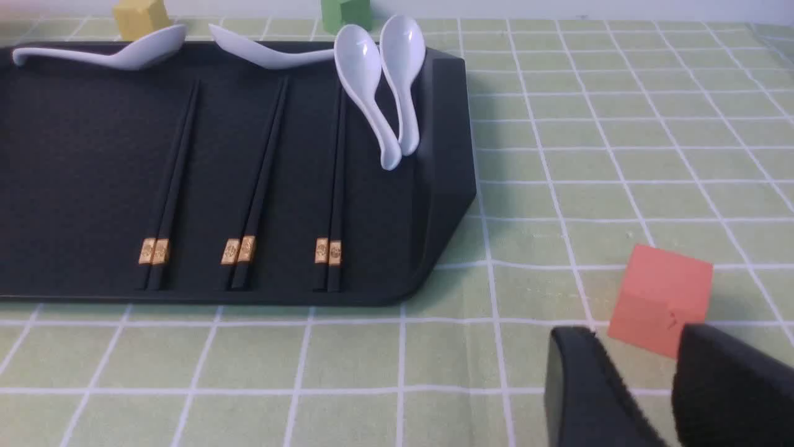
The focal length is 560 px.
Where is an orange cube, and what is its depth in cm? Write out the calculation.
Position in the image: (660, 297)
Edge pixels: (647, 350), (678, 253)
Apparent size = sqrt((678 - 647)**2 + (350 - 253)**2) = 102 px
Actual size ~ 5.1 cm
Distance = focal length * actual size / apparent size = 560 * 5.1 / 102 = 28.0 cm
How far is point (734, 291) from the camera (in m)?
0.314
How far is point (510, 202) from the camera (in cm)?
37.0
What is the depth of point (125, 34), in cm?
53.4
